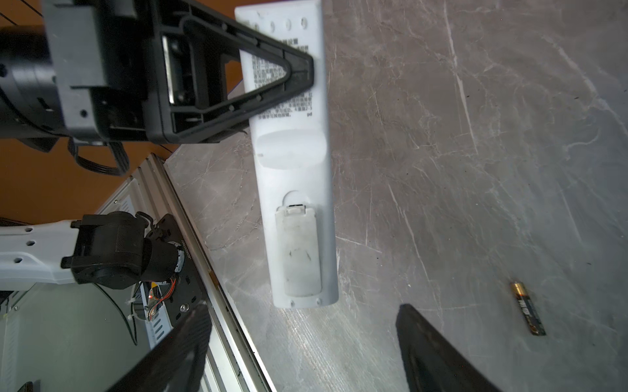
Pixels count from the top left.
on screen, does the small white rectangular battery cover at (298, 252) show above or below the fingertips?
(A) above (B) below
A
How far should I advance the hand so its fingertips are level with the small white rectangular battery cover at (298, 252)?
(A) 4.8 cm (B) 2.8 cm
A
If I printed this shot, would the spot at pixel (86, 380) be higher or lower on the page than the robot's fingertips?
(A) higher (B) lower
B
